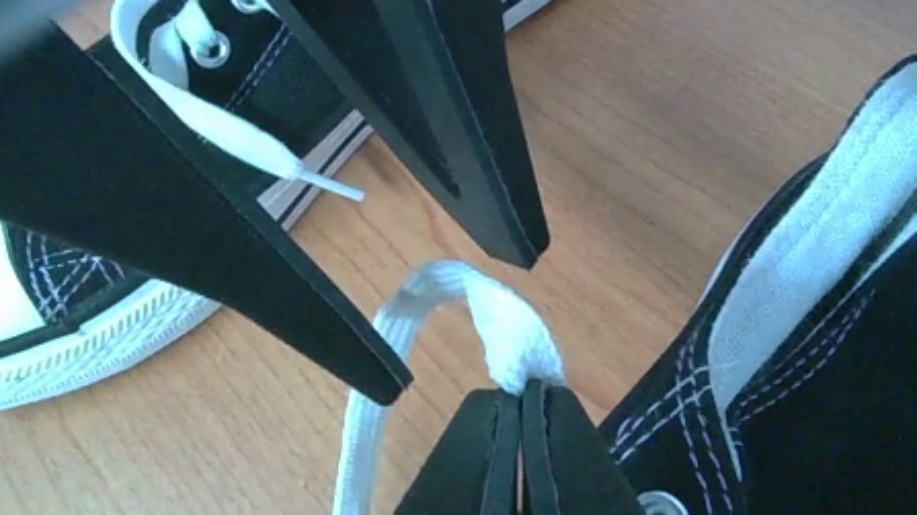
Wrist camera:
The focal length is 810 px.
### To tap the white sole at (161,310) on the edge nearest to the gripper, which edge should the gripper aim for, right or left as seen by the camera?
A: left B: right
B

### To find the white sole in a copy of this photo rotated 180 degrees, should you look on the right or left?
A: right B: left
A

